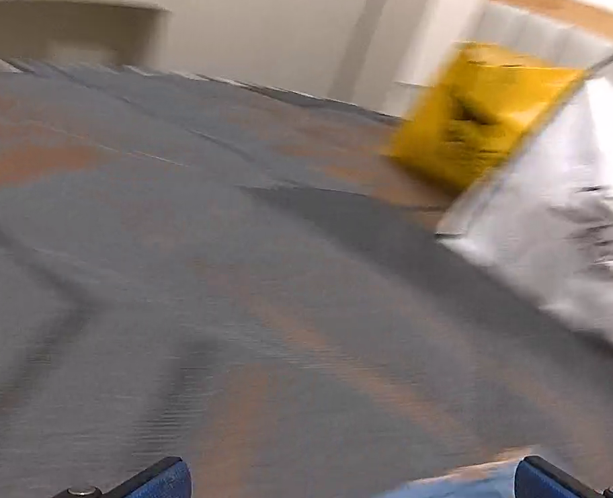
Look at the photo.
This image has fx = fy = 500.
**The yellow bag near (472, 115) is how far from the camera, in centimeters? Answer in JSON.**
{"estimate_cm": 68.1}

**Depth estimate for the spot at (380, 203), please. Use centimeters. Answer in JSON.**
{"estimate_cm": 67.7}

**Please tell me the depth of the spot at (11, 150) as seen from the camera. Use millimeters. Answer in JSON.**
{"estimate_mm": 501}

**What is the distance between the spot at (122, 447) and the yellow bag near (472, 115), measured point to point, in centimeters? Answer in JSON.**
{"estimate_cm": 62.9}

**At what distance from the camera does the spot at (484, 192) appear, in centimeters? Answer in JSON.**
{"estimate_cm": 58.3}

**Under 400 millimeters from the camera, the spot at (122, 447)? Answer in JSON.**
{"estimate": true}

